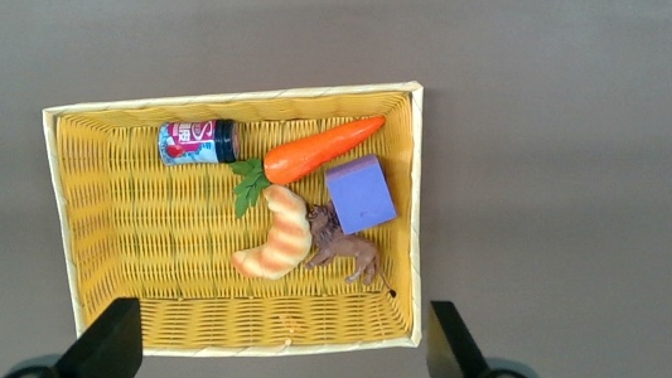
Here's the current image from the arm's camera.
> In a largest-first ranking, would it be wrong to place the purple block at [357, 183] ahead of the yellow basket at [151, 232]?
Yes
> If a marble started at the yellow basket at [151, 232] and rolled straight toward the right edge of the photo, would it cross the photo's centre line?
Yes
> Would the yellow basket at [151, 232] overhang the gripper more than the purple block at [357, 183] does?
Yes
